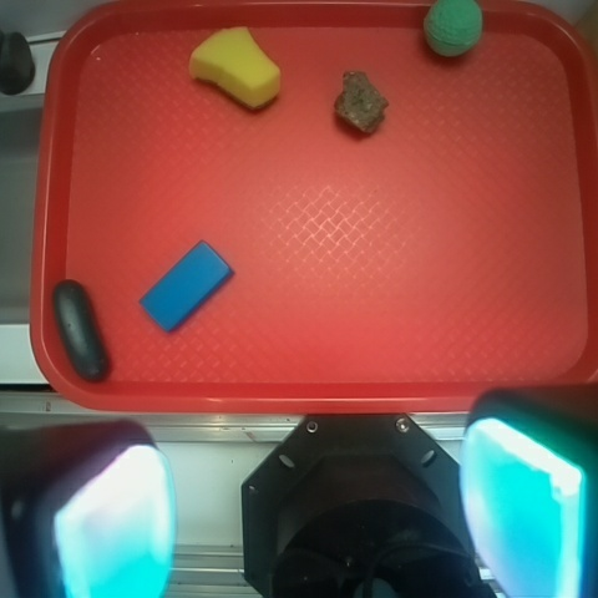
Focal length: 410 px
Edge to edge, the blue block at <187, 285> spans 34 millimetres.
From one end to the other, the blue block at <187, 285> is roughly 68 millimetres.
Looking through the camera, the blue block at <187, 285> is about 301 millimetres away.
